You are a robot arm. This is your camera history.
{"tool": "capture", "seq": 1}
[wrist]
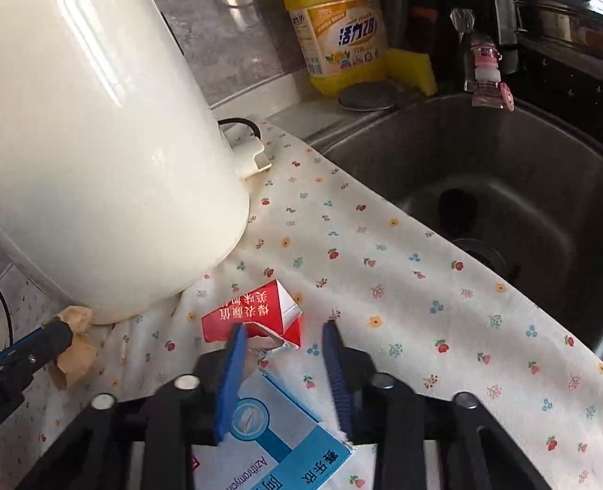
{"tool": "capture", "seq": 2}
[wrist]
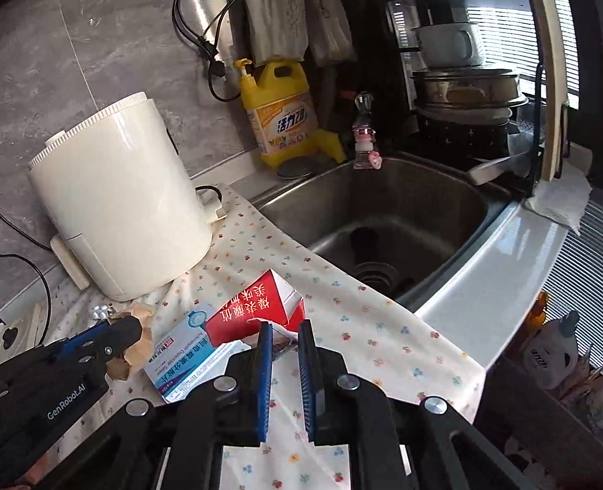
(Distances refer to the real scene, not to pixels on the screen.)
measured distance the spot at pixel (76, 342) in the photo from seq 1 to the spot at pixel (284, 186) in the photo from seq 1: 210 mm
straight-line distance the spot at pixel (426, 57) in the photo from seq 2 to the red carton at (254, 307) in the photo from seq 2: 560 mm
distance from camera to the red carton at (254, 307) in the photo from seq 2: 153 mm
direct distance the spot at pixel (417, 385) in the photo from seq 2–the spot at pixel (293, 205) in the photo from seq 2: 401 mm
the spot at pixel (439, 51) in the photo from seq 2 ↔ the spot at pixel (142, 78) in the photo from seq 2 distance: 565 mm
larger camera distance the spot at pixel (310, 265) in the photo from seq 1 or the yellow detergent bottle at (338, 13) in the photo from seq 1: the yellow detergent bottle at (338, 13) in the photo from seq 1
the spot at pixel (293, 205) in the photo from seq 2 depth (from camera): 536 mm
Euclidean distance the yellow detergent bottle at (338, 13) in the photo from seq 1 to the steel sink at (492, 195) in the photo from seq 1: 333 mm
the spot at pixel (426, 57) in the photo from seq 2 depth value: 433 mm
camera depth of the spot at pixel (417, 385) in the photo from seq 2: 197 mm
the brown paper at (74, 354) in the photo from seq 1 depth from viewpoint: 135 mm
